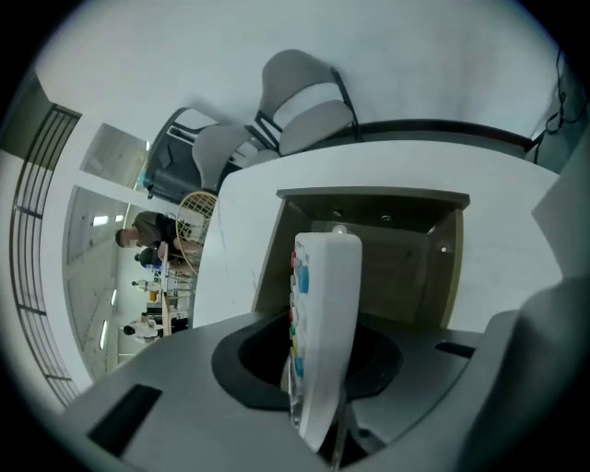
[request] Given the remote control @ (327, 314) and the open container @ (410, 268), return the one farther from the camera.
[reply] the open container
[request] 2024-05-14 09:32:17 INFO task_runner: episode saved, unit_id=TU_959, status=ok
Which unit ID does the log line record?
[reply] TU_959
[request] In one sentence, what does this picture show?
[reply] A wide-angle gripper camera looks at a white, colourful-buttoned device and an open box on a white table, with chairs nearby and people in the background.
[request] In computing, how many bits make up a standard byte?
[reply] Eight bits
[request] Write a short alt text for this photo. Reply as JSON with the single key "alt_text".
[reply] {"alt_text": "Fisheye view of a gripper with a white handheld object with colourful buttons, in front of an open box on a white table"}
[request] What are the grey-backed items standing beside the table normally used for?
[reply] They are normally used for sitting on.
